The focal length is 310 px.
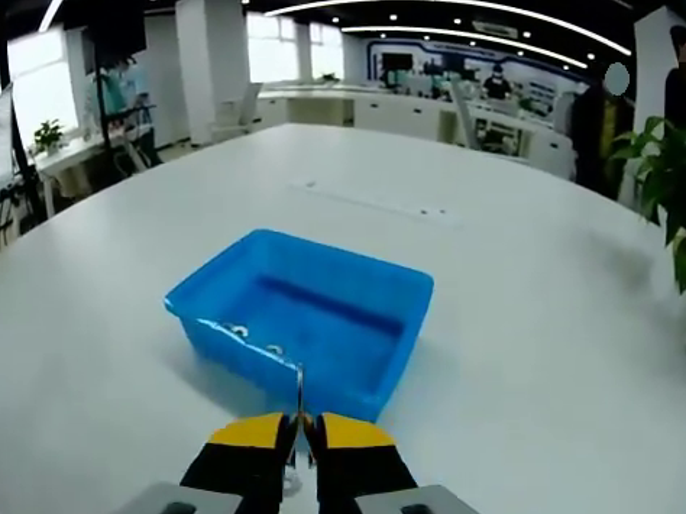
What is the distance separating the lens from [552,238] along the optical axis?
16.13 inches

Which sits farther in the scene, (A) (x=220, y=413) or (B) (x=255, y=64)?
(B) (x=255, y=64)

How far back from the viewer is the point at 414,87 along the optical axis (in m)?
4.617

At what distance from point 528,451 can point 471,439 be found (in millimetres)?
49

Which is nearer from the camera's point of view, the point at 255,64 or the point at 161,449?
the point at 161,449

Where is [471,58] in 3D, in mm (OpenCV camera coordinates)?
(2398, -3469, 4254)

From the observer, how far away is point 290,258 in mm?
274

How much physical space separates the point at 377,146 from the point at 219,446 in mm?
805

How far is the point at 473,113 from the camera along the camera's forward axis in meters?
2.468

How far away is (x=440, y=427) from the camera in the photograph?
0.177 meters

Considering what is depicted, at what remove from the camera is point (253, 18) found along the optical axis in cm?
396.9

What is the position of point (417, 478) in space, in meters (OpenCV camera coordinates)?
(0.050, 0.132, 0.146)

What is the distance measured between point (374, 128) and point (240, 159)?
214.8 centimetres

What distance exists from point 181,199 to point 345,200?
287 millimetres

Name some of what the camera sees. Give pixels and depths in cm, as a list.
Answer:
- blue container [303, 316]: 25.7 cm
- white table [91, 330]: 21.8 cm

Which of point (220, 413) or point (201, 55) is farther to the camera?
point (201, 55)

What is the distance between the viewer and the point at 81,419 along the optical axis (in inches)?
5.62

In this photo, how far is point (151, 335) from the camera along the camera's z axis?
8.89 inches
